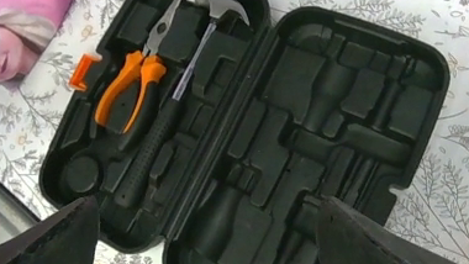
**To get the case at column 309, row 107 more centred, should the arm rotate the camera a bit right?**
yes

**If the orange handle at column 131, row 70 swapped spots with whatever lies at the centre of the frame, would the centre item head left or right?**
left

